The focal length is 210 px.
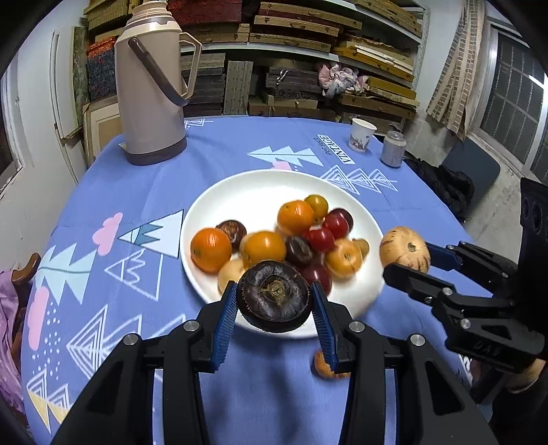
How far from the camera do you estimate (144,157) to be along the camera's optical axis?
37.9cm

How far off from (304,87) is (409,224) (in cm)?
126.0

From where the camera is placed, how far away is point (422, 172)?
3.453ft

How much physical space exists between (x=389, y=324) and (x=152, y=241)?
0.33 meters

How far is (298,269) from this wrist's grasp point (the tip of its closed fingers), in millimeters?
85

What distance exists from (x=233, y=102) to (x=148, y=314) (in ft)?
4.60

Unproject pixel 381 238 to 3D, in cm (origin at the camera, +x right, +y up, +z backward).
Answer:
(14.3, -0.8, -25.9)

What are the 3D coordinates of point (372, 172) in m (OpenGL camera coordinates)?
(0.235, 0.147, -0.456)

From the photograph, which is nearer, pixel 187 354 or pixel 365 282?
pixel 187 354

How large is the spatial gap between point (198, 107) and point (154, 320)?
55.03 inches

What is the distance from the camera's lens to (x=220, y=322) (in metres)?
0.08

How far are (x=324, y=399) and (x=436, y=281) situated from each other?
149 mm

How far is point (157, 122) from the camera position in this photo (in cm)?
34.0

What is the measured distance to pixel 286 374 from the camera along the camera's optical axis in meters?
0.17

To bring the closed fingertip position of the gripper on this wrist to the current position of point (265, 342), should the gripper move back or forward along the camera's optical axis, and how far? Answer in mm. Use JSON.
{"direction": "forward", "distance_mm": 59}

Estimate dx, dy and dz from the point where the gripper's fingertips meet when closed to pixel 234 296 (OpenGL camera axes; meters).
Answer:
(-0.022, 0.001, 0.022)

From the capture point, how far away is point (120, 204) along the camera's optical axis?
0.976 feet

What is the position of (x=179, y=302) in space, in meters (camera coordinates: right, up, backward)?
(-0.105, -0.076, -0.206)

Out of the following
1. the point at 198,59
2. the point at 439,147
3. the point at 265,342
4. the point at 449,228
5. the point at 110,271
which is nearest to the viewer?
the point at 265,342

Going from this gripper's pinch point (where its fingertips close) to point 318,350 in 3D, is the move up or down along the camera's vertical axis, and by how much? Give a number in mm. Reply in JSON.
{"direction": "down", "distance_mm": 84}

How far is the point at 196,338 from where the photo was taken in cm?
7.1

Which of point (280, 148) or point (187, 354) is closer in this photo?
point (187, 354)

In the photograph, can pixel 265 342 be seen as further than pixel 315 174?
No

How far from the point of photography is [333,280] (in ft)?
0.78

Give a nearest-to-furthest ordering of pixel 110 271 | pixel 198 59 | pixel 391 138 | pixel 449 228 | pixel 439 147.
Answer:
pixel 110 271
pixel 198 59
pixel 449 228
pixel 391 138
pixel 439 147

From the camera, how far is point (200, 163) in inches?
15.76

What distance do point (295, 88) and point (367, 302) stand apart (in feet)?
4.63
